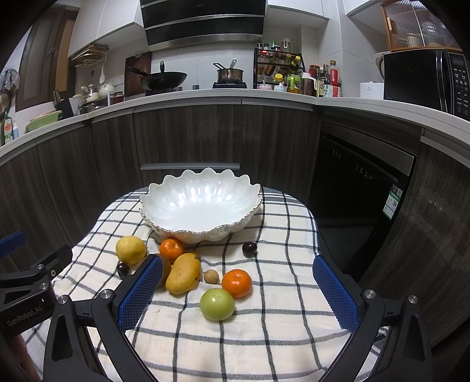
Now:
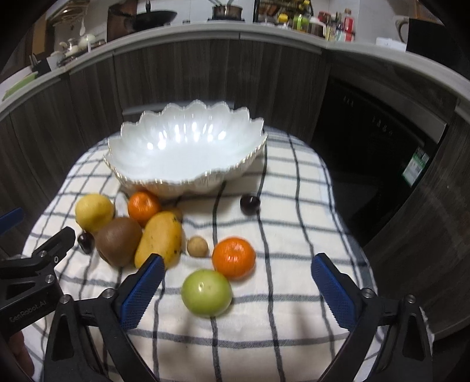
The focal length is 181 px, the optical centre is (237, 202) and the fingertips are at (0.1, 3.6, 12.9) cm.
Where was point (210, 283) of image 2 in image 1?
[220, 294]
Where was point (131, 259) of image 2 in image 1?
[162, 284]
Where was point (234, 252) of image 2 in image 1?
[237, 277]
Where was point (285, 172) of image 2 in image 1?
[278, 224]
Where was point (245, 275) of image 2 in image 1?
[244, 294]
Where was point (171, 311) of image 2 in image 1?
[191, 318]
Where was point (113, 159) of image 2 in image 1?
[147, 212]
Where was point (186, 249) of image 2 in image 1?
[203, 278]
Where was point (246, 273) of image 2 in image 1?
[245, 293]
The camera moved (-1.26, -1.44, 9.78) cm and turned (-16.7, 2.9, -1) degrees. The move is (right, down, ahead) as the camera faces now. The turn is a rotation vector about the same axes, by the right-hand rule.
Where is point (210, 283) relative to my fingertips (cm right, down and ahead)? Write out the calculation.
Same point in image 1: (220, 294)
Lens distortion: too large to triangulate
Depth by eye ≈ 14.4 cm
Right of the camera ≈ -2.3 cm
Down from the camera ≈ 7.0 cm
From the fingertips = (right, down, depth) - fingertips = (-2.3, 7.0, 14.4) - (0.1, 3.6, 12.9) = (-2.4, 3.4, 1.5) cm
Would closing now pinch that exact spot? no
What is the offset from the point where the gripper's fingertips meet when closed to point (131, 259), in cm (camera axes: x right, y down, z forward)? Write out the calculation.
Same point in image 1: (162, 284)
Lens distortion: too large to triangulate
Depth by eye ≈ 18.0 cm
Right of the camera ≈ -12.5 cm
Down from the camera ≈ 6.8 cm
From the fingertips = (right, down, depth) - fingertips = (-12.5, 6.8, 18.0) - (0.1, 3.6, 12.9) = (-12.6, 3.2, 5.1) cm
Would closing now pinch that exact spot? no
